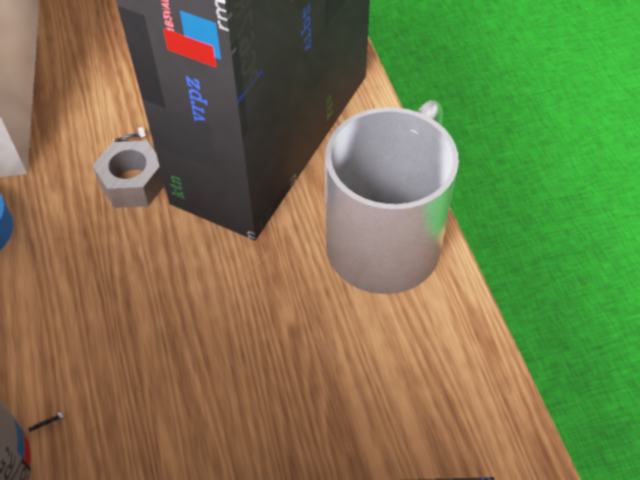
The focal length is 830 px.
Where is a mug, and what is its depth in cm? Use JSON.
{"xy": [388, 174], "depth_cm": 50.9}
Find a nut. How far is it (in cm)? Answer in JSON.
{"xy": [123, 163], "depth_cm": 54.3}
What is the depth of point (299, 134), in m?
0.516
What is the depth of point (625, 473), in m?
1.284
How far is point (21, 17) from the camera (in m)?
0.587
